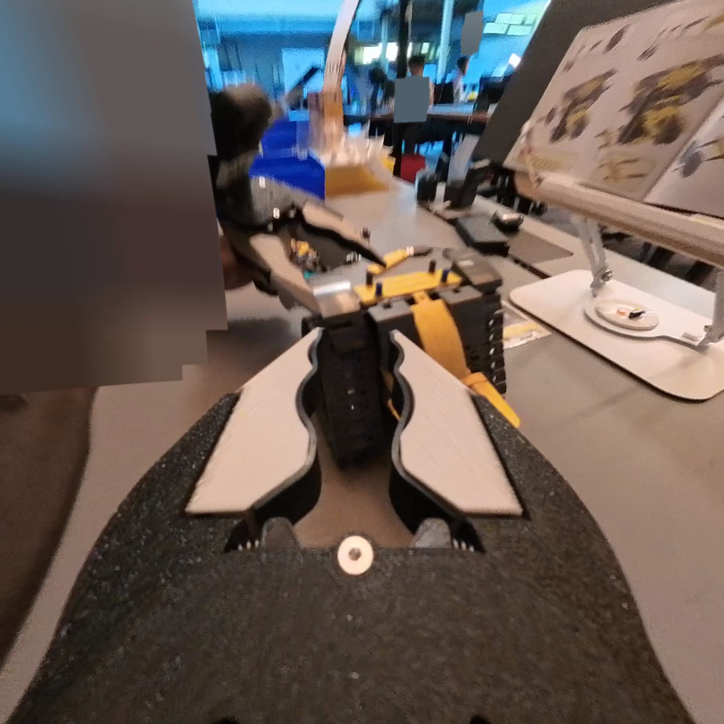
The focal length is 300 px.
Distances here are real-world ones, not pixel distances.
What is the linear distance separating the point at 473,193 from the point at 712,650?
0.77 metres

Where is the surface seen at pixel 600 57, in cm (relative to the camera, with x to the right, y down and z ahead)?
(22.9, -29.2, 29.1)

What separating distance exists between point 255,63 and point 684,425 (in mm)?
6167

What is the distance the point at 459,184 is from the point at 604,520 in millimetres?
699

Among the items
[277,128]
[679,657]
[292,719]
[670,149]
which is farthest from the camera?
[277,128]

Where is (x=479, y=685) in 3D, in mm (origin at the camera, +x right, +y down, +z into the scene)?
(15, 42, 39)

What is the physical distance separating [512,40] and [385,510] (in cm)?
702.8

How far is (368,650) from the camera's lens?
0.04m

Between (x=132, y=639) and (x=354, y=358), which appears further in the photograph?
(x=354, y=358)

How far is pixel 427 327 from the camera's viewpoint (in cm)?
18.3

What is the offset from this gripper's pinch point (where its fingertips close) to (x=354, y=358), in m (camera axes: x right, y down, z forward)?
(-0.005, 0.012, 0.045)

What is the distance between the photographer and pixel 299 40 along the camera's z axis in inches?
186.93

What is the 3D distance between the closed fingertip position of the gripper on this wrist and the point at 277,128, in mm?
2142

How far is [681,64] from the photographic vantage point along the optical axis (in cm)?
23.2

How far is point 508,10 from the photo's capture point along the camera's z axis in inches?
186.06

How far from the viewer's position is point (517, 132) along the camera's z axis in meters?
0.38

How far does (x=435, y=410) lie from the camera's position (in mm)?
88

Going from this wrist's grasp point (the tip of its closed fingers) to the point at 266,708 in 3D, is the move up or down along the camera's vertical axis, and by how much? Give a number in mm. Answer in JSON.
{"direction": "down", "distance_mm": 57}

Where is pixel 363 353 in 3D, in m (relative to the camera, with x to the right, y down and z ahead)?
(0.001, -0.005, 0.198)

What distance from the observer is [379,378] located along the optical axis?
209mm

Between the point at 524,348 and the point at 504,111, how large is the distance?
322 millimetres

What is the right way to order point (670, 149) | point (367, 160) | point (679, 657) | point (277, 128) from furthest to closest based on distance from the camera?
point (277, 128), point (367, 160), point (670, 149), point (679, 657)

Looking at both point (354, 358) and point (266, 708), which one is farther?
point (354, 358)

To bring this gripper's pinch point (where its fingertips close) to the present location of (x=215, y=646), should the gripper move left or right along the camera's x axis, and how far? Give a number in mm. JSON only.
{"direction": "left", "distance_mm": 20}

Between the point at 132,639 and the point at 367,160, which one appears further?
the point at 367,160

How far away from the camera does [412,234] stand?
605mm

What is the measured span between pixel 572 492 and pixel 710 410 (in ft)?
1.08
